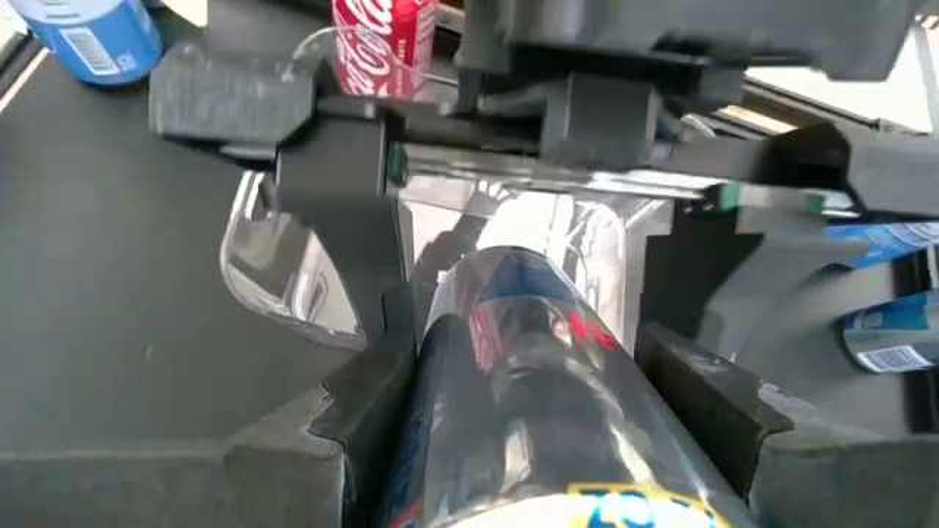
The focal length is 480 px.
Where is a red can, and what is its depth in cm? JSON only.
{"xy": [386, 27], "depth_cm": 27.4}
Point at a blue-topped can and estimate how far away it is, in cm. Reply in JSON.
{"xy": [99, 34], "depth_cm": 28.9}
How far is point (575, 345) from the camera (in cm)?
8.4
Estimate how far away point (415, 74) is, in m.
0.307
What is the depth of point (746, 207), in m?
0.120
